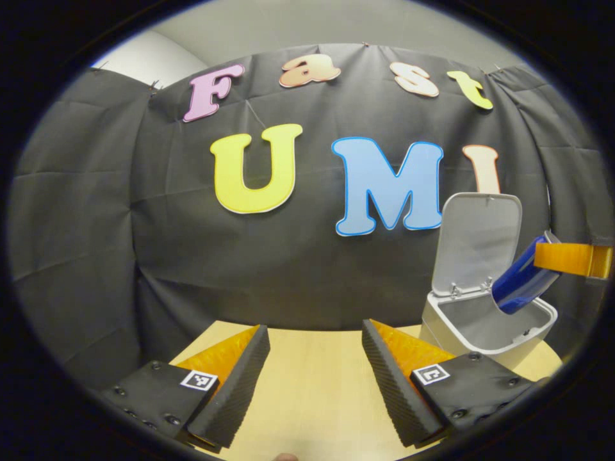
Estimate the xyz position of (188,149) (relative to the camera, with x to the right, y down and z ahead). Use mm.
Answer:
(-491, -383, 685)

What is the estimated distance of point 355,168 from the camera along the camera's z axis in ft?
2.029

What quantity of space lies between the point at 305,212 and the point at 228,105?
0.619m

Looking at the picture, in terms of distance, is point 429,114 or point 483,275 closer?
point 483,275

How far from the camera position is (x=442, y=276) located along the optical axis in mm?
325

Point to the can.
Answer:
[520,281]

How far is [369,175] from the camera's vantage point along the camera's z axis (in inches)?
24.23

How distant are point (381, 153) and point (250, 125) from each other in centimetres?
48.8

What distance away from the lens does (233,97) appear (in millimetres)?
656

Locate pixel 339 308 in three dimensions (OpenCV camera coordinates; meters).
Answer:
(0.113, 0.309, 0.666)

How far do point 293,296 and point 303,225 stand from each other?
28.5 centimetres

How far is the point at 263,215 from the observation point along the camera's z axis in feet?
2.187

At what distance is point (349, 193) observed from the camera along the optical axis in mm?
627

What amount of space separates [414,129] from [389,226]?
1.392ft

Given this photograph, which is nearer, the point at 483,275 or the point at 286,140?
the point at 483,275

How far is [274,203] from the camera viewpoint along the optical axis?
66.1 centimetres

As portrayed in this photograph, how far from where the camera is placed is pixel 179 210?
2.307ft

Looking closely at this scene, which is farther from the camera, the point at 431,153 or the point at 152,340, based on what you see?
the point at 152,340

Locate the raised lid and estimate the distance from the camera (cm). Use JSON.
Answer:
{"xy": [476, 240], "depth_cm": 30.3}
